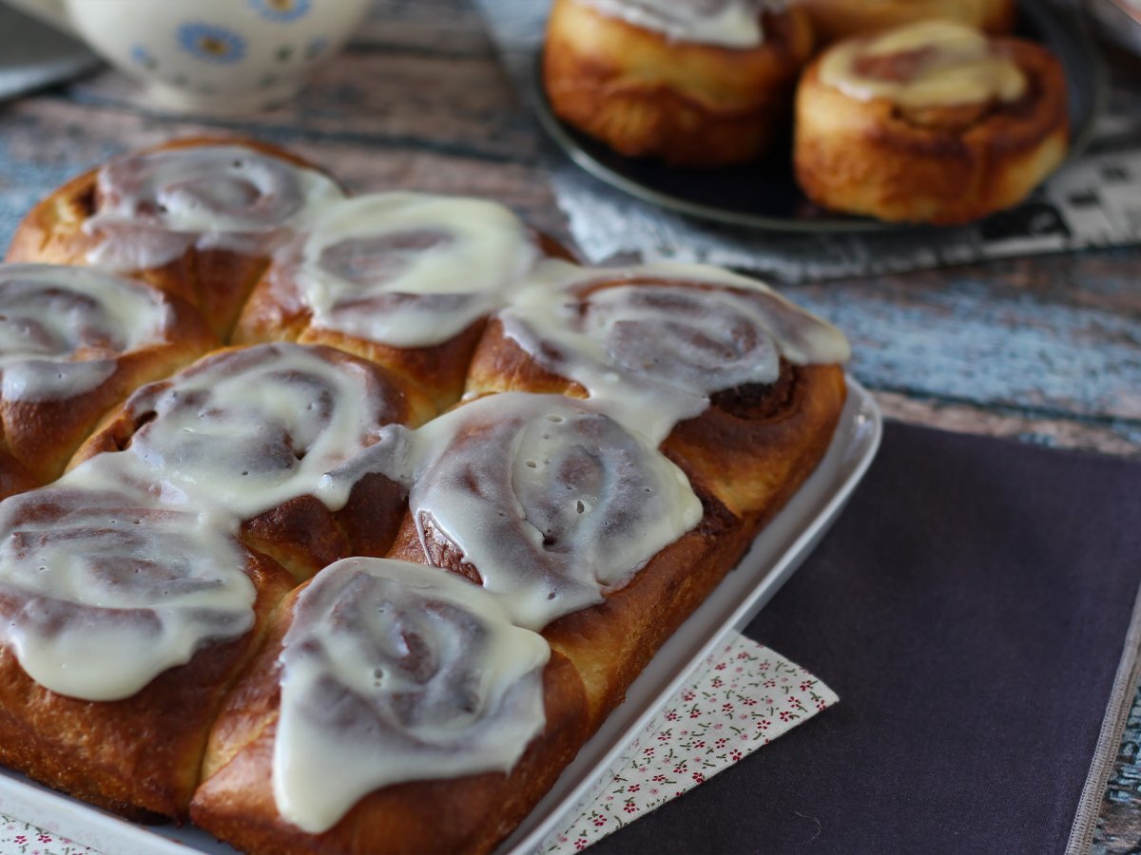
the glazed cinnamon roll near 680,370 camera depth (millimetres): 451
